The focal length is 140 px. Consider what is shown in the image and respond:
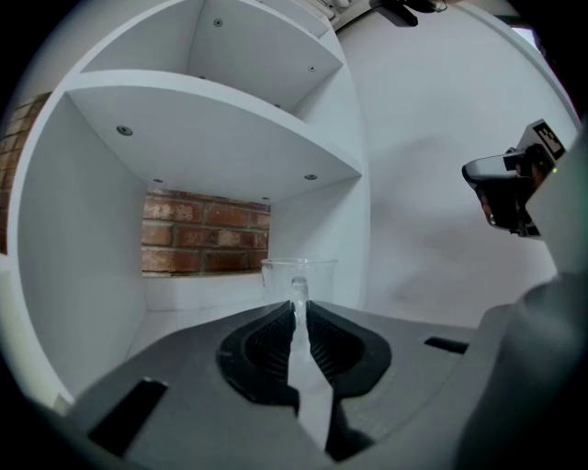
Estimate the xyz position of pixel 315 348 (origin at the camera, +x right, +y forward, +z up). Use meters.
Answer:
(0.015, 0.083, -0.083)

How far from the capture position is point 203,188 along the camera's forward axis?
0.711ft

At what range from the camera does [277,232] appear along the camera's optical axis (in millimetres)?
302

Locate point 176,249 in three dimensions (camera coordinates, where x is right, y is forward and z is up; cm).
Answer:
(-28.2, 27.1, -3.6)

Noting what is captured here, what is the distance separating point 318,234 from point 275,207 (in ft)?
0.49

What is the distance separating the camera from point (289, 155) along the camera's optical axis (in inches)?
4.72

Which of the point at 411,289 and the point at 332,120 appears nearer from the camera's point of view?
the point at 332,120

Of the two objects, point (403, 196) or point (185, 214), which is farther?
point (403, 196)

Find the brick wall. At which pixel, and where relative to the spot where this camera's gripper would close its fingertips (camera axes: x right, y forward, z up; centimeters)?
(203, 235), offset (-23.8, 20.1, 5.1)

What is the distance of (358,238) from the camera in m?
0.15

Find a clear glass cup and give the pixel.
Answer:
[299,274]

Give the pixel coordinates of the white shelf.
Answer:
(184, 318)

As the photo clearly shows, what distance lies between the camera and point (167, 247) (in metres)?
0.26

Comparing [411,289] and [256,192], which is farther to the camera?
[411,289]

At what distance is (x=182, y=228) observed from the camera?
0.916ft

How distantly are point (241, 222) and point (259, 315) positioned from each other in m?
0.33

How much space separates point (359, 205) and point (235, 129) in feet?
0.47

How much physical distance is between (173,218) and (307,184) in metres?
0.32

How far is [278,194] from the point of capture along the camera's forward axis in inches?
9.46

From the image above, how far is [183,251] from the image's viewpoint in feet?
0.92
